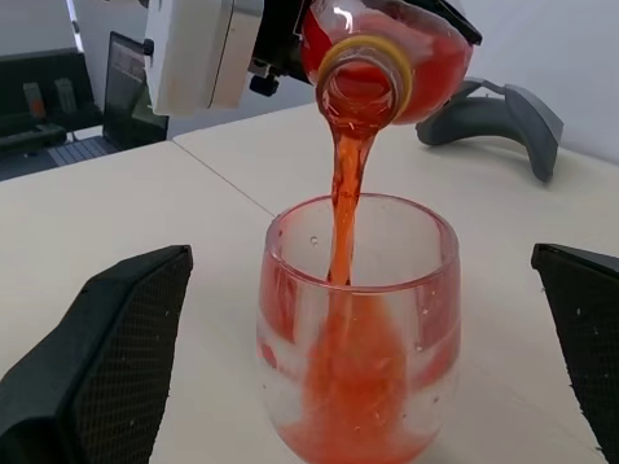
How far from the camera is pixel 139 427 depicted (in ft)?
0.244

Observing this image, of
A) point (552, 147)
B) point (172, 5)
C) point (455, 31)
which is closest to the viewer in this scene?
point (172, 5)

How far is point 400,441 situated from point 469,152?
1.651ft

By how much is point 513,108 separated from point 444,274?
1.457 ft

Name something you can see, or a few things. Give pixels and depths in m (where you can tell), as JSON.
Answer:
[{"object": "bottle", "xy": [404, 39]}, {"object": "wine glass", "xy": [360, 331]}, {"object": "drink", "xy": [351, 180], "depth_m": 0.171}]

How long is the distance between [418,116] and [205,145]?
0.504m

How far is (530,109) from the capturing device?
1.720ft

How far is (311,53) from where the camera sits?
177 mm

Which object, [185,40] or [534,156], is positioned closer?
[185,40]

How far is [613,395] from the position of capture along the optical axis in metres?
0.077

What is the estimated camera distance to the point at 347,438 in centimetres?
16.4

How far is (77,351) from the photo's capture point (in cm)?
6.3

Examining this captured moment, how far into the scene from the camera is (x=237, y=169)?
59.3cm

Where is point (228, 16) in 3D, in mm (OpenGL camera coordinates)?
(-24, 64, -147)

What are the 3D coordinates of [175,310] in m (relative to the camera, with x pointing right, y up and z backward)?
(-0.024, -0.014, -0.093)

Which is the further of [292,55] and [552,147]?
[552,147]

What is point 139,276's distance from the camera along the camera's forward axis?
0.078 metres
